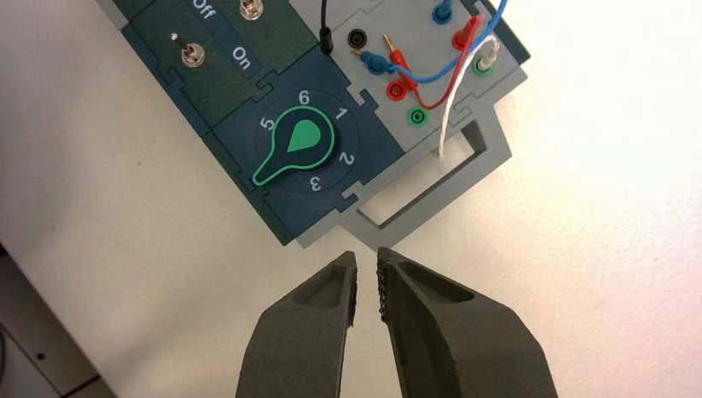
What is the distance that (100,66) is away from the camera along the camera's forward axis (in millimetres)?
350

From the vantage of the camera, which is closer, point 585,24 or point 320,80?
point 320,80

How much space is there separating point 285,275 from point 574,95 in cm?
31.9

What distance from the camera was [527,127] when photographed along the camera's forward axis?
33.8 cm

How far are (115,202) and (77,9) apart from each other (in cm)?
19.2

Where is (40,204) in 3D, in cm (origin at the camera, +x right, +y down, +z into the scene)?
(-31.2, 0.6, 35.8)

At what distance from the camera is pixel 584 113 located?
33.6 cm

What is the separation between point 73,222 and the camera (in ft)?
1.17

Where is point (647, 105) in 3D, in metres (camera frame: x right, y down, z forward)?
(0.272, -0.086, 0.334)

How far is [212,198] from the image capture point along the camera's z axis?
1.150ft

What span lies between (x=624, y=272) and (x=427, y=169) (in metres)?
0.21

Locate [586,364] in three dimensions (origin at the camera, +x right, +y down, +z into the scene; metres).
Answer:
(0.221, 0.156, 0.342)

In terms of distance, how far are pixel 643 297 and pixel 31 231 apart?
23.53 inches

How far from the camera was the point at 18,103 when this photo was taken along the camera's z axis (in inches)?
13.96

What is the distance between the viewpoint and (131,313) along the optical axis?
1.174 feet

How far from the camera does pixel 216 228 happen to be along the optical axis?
35.1cm

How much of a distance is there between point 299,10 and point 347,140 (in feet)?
0.32

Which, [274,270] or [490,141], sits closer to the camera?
[490,141]

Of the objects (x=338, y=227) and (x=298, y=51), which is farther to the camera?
(x=338, y=227)

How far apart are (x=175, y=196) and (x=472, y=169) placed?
0.27 m

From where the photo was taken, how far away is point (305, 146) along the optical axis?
23.6 cm
